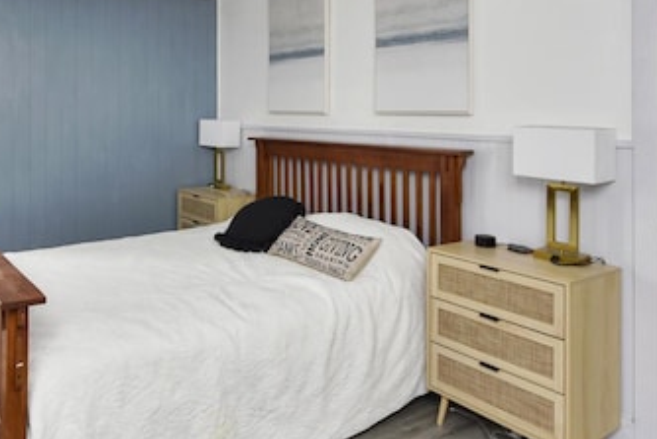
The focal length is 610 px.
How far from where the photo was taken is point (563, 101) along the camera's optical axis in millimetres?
2891

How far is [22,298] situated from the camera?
170 cm

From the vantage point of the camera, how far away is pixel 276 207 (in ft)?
11.6

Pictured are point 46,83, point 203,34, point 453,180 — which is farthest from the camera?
point 203,34

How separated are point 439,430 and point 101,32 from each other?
3388 mm

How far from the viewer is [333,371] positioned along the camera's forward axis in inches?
106

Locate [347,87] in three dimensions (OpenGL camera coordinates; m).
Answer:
(0.10, 0.84, -3.86)

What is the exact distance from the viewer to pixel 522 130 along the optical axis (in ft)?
9.14

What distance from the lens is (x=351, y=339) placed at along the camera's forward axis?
9.03 ft

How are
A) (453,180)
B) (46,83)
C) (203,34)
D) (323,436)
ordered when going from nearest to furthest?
(323,436) → (453,180) → (46,83) → (203,34)

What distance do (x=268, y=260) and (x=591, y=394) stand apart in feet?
4.85

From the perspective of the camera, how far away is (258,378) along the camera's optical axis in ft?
7.91

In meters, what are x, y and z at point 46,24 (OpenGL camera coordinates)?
(-1.99, 1.37, -3.93)

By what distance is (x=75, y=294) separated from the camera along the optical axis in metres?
2.51

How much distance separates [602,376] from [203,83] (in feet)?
11.3

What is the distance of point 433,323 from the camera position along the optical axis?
3.03 meters

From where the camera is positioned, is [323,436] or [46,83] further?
[46,83]

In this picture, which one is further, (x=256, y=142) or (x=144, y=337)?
(x=256, y=142)

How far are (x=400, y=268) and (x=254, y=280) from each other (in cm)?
70

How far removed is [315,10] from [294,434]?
8.65ft

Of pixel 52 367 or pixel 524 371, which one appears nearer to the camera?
pixel 52 367

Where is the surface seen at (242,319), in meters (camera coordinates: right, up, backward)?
(-0.35, -0.39, -2.43)

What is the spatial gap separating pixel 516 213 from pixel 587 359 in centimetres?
77
